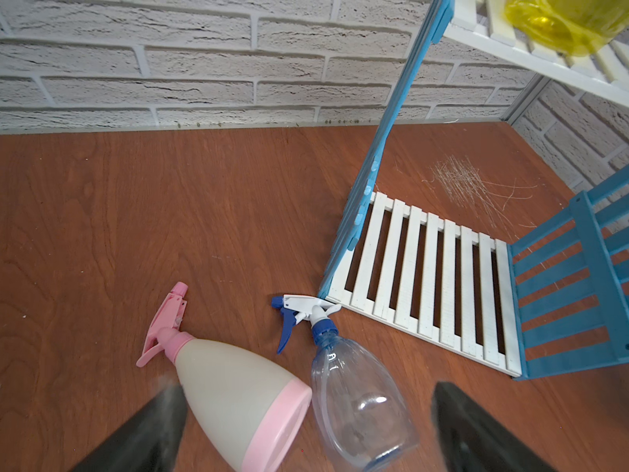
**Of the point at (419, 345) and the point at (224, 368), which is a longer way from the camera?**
point at (419, 345)

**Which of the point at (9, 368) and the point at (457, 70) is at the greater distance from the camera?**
point at (457, 70)

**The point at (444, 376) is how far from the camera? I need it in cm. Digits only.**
34.1

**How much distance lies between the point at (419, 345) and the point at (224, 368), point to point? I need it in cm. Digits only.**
25.4

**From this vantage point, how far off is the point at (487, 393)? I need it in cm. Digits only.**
33.9

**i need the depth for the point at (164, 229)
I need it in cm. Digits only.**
37.2

